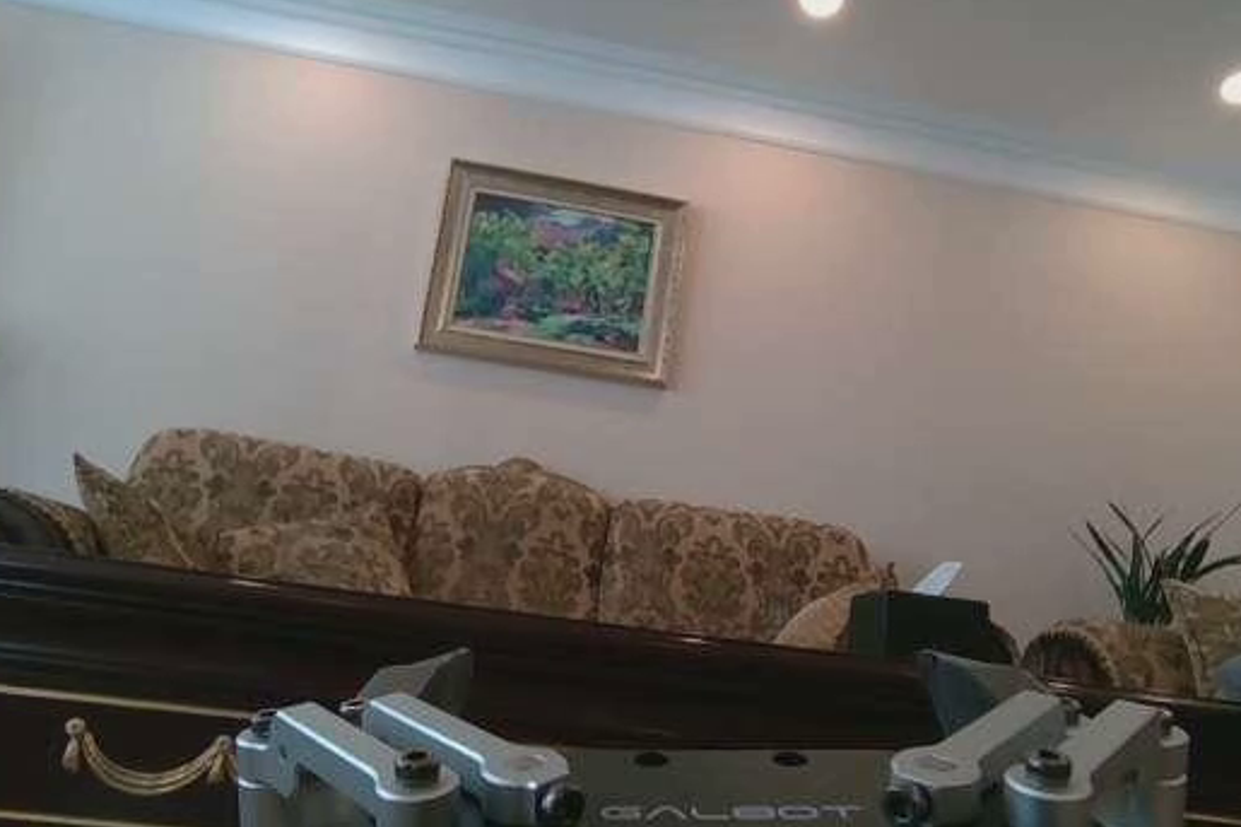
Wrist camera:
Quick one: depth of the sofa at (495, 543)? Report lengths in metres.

About 2.642 metres from the camera.

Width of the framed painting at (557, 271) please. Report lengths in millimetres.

I'd put it at 823 millimetres.

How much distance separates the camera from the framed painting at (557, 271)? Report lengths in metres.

Maybe 3.166 metres.

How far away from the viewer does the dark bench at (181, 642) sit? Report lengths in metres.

Approximately 0.748 metres.

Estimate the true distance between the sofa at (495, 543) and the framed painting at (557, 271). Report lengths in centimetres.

About 101.6 centimetres, straight-line.

